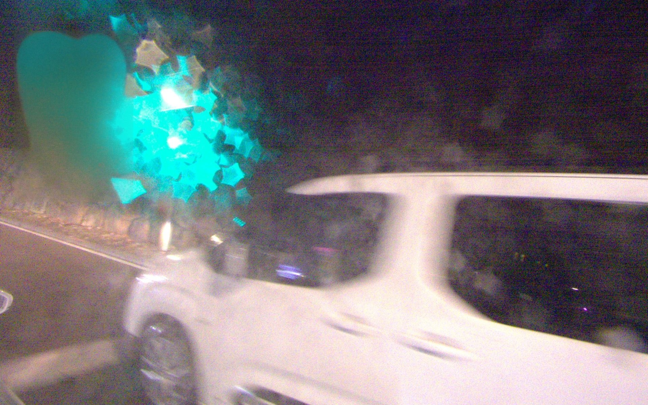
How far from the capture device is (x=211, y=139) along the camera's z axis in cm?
1403

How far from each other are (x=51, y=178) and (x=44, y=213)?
1254 mm

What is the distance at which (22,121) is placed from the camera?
2184 cm

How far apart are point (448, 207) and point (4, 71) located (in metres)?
32.9

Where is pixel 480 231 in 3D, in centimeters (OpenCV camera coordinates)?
(66, 8, 143)

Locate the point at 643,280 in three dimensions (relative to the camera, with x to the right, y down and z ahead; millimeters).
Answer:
(1106, 233, 1158)

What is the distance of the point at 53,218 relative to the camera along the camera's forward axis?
445 inches

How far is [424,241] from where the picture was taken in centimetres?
155

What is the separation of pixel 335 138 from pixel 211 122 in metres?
5.79

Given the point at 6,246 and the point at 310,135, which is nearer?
the point at 6,246

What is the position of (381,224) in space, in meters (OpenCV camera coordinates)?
(0.28, 0.06, 1.69)

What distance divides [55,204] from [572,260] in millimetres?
14686

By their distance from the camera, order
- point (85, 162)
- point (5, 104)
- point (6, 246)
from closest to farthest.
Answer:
point (6, 246), point (85, 162), point (5, 104)

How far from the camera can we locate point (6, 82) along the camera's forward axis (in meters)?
23.0

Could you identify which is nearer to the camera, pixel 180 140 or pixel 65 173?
pixel 180 140

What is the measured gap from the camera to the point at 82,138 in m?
22.1

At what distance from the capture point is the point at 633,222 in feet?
3.99

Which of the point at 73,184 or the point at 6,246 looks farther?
the point at 73,184

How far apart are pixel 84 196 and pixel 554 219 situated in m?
12.7

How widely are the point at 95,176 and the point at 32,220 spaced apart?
2.50m

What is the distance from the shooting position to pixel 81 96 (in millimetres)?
20120

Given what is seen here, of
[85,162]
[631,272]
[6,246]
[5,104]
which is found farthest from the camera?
[5,104]

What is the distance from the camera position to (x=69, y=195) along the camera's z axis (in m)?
11.4
